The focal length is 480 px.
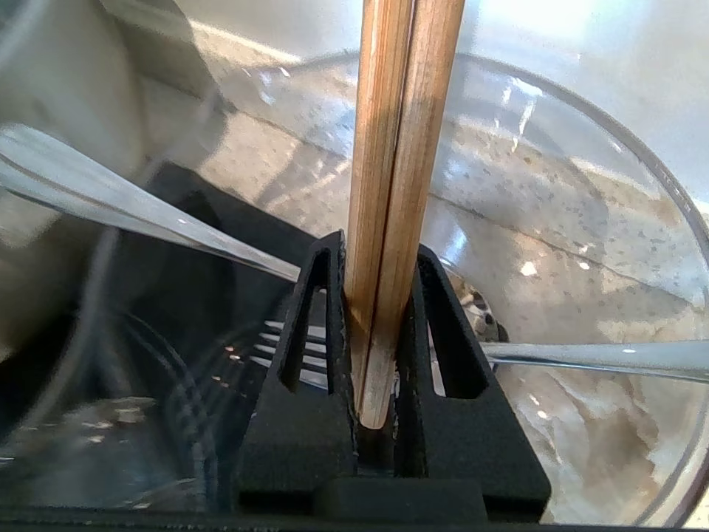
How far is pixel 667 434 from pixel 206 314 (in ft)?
0.663

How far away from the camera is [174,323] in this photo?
241 millimetres

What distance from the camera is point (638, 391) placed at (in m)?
0.193

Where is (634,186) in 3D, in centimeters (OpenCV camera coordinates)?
(12.3, -3.5, 22.4)

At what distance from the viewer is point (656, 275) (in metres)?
0.209

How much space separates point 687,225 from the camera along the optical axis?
213mm

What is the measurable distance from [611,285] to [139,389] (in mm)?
224

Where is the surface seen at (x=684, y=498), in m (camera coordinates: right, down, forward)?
(0.115, 0.081, 0.177)

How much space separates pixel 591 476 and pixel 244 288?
6.62 inches

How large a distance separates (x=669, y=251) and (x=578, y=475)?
10.1cm

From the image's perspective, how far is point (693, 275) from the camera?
0.207 m

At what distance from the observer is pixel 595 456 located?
0.183 metres

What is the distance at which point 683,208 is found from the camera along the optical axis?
0.216 m

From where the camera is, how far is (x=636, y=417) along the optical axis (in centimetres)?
19.0

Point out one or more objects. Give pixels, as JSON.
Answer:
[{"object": "glass bowl", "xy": [583, 221]}]
